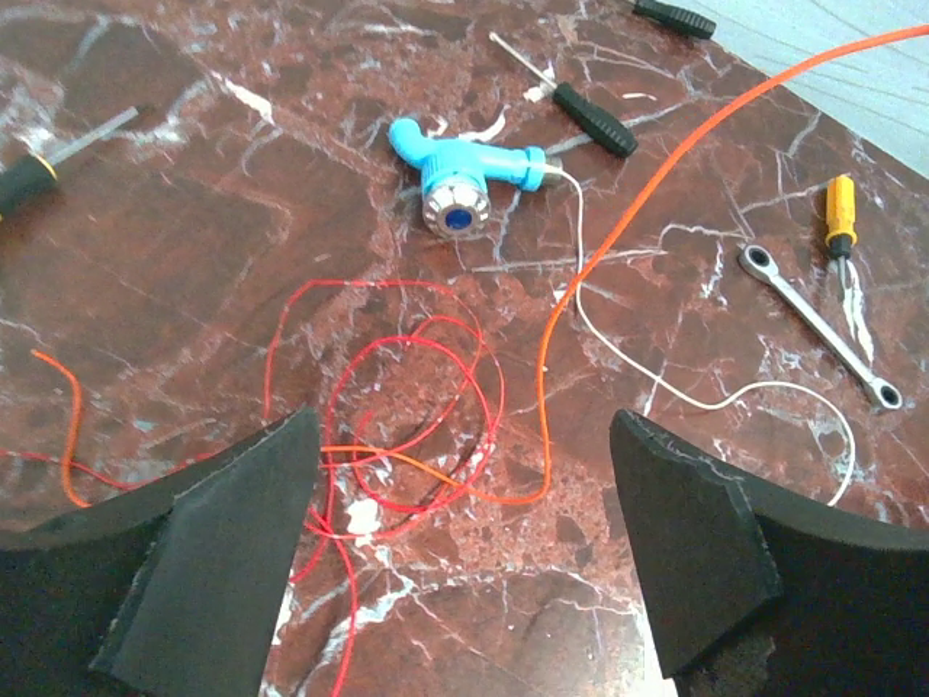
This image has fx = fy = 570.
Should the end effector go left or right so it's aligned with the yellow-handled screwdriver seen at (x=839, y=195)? right
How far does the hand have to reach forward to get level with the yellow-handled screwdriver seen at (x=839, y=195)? around 280 millimetres
